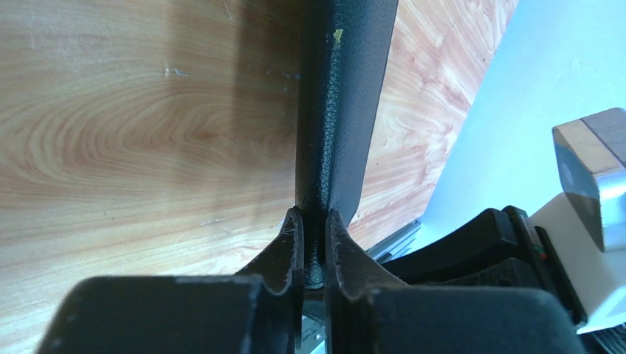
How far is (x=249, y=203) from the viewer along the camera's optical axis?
208 millimetres

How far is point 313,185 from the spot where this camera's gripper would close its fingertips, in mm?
26

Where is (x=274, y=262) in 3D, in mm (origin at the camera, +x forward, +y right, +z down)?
(84, -12, 22)

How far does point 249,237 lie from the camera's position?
0.224m

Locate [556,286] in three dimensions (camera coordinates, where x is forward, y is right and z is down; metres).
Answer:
(0.133, 0.100, 0.045)

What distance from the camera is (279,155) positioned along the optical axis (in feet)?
0.697

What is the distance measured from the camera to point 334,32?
0.101 metres

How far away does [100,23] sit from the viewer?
10.4 cm

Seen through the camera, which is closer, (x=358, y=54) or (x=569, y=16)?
(x=358, y=54)

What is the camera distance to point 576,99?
59.7cm

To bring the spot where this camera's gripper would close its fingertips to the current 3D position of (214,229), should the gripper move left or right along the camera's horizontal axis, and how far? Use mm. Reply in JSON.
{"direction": "left", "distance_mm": 62}

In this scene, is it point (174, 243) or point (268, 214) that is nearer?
point (174, 243)

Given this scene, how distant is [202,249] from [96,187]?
0.078 meters

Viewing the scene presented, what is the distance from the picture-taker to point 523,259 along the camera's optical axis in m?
0.138

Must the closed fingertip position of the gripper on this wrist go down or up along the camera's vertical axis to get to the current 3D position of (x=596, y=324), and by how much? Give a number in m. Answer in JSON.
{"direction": "down", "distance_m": 0.038}

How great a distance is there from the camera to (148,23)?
0.380 ft

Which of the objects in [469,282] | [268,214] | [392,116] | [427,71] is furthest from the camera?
[427,71]

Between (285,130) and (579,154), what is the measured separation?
15.0cm

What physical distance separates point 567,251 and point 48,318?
0.733 ft

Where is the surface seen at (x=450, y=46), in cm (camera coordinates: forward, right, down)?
(39.9, 16.6, -16.8)

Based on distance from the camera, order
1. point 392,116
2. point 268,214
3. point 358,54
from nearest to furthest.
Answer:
point 358,54 < point 268,214 < point 392,116

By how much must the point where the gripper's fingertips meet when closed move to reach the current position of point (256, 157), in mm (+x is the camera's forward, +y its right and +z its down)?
(45, -37, -31)

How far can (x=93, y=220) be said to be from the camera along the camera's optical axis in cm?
13.1

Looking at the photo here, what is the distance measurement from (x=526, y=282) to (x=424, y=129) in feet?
1.180

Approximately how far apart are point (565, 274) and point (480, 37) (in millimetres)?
476

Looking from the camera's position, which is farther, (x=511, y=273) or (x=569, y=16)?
(x=569, y=16)

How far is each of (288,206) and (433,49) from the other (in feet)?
0.822
